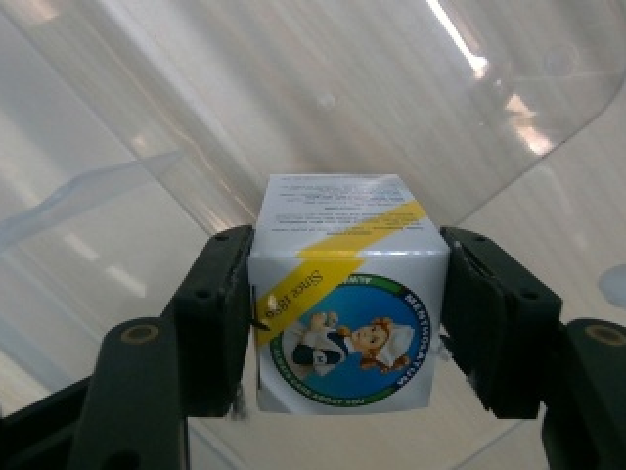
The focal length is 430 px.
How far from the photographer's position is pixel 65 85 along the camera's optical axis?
154 mm

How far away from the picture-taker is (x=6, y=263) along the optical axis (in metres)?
0.172

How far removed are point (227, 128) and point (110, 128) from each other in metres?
0.044

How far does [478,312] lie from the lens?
8.0 centimetres

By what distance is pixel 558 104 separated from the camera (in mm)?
166

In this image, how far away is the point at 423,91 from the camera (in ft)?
0.531

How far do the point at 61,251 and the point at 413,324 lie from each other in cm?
14.8

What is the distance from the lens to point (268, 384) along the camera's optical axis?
0.096 m

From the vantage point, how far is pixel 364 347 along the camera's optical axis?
93 millimetres

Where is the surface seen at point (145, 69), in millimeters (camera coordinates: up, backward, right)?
(60, -154, -61)

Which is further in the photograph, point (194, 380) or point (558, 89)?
point (558, 89)

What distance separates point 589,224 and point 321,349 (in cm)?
14.8

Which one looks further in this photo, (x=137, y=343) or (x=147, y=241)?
(x=147, y=241)

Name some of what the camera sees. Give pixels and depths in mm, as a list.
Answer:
- small white box (345,294): 89 mm

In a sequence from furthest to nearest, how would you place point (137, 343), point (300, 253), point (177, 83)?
point (177, 83) → point (300, 253) → point (137, 343)

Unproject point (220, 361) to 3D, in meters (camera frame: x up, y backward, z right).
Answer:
(-0.022, -0.074, -0.016)

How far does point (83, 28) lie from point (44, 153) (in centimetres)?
4.9

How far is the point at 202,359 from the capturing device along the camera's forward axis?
0.241 ft
